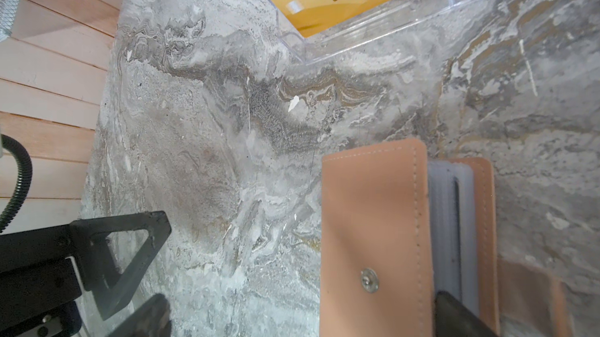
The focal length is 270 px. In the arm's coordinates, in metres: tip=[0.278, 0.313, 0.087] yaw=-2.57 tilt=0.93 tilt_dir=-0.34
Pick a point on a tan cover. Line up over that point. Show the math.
Tan cover: pixel (375, 326)
Where the gripper would land: (349, 285)
Error right in the picture ~ 0.014 m
Error up in the picture ~ -0.011 m
Picture right, in the arm's axes = (cos(yaw), sin(yaw)) = (cos(-2.57), sin(-2.57)) = (-0.841, -0.541)
Picture up, in the arm's axes = (-sin(yaw), cos(yaw)) = (0.541, -0.841)
Move = error right * picture right + error up * picture up = 0.014 * (-0.841, -0.541) + (-0.011) * (0.541, -0.841) = (-0.018, 0.002) m
New position = tip + move = (0.278, 0.313) + (-0.018, 0.002) = (0.260, 0.315) m
Length of the move = sqrt((-0.018)**2 + 0.002**2) = 0.018 m
Lined up already (within 0.02 m)? 0.018 < 0.02, so yes
